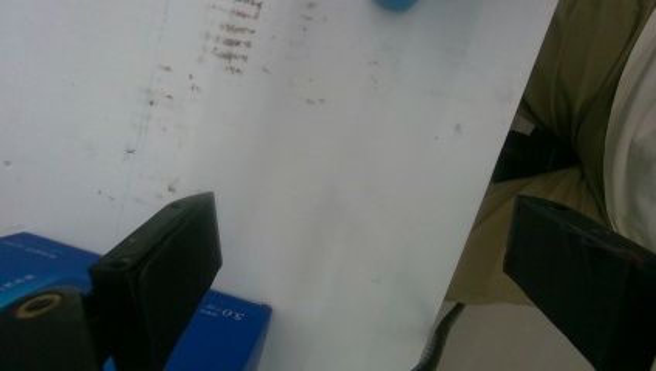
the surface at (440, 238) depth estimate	28.7 centimeters
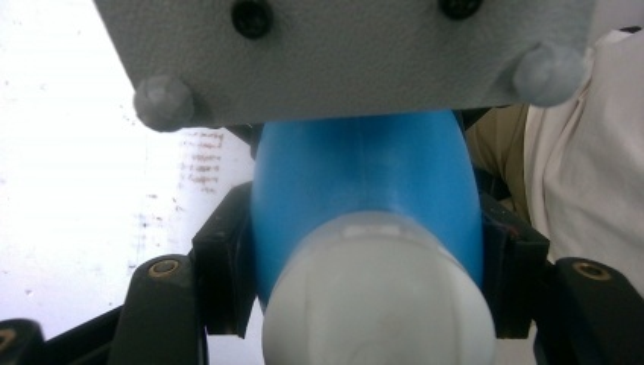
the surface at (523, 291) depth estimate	7.3 centimeters
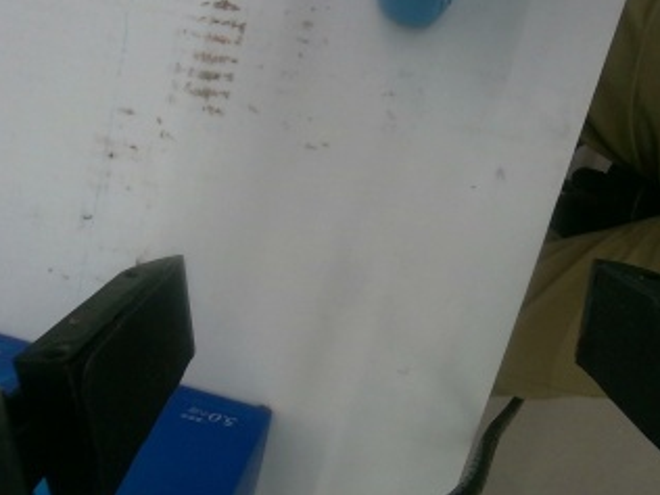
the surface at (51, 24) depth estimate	30.4 centimeters
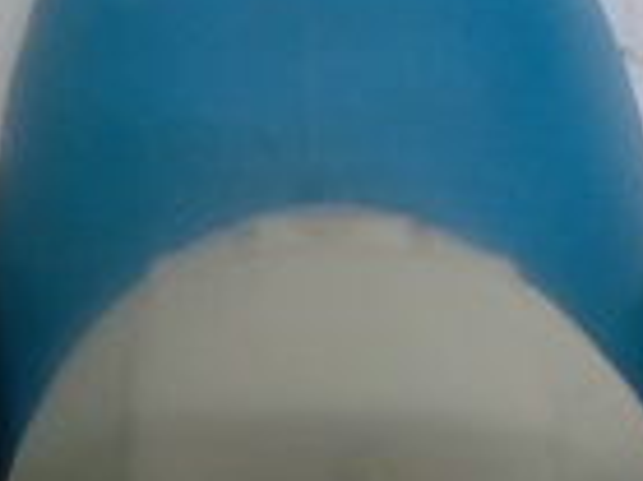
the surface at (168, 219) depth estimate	7.2 centimeters
